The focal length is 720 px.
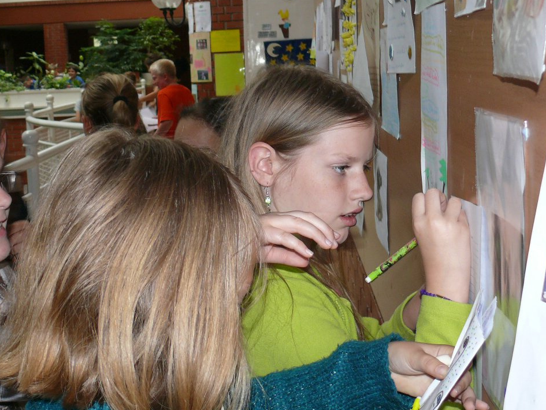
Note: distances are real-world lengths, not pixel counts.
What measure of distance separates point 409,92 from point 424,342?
65 cm

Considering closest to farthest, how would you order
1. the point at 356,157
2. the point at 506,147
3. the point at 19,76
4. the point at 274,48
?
1. the point at 506,147
2. the point at 356,157
3. the point at 274,48
4. the point at 19,76

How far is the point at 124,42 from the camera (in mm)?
16576

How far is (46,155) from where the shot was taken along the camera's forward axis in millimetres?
4882

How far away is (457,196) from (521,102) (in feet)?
1.25

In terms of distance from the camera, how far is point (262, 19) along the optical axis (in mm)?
7325

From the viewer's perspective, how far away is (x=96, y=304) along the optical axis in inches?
38.1

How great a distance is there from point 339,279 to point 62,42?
19.4 m

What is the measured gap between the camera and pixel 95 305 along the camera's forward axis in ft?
3.18

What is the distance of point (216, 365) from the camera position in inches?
38.1

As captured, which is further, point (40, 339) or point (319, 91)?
point (319, 91)

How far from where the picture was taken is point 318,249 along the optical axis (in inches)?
66.9

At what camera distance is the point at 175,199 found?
998 millimetres

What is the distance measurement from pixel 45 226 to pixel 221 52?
28.6 feet

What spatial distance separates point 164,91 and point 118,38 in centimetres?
991

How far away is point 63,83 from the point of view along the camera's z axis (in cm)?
1484

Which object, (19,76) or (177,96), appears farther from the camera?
(19,76)

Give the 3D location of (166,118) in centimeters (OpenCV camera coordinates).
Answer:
(-105, -86, 714)

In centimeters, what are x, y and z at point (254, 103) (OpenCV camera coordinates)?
(-4, -24, 168)

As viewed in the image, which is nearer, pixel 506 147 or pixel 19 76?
pixel 506 147

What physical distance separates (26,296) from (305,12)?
687 centimetres

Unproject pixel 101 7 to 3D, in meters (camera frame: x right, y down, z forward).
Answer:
(-4.55, -5.24, 19.24)

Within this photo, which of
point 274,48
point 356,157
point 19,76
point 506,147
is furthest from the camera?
point 19,76
